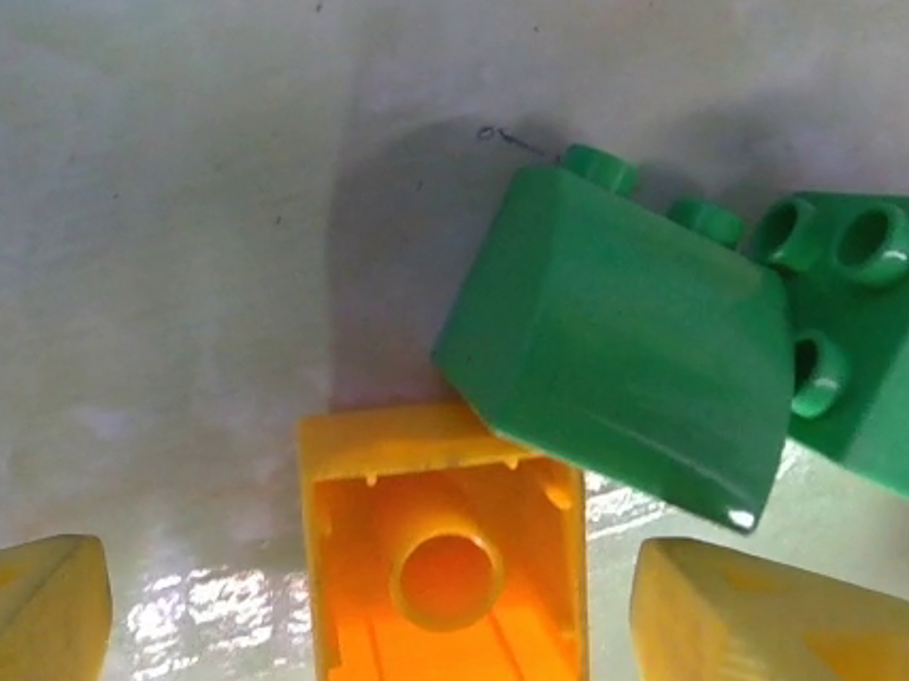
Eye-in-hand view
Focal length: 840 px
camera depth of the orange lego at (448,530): 94 mm.
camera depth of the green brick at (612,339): 87 mm.
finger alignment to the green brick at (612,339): Right by 25 mm, up by 23 mm.
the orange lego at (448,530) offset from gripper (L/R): Right by 9 mm.
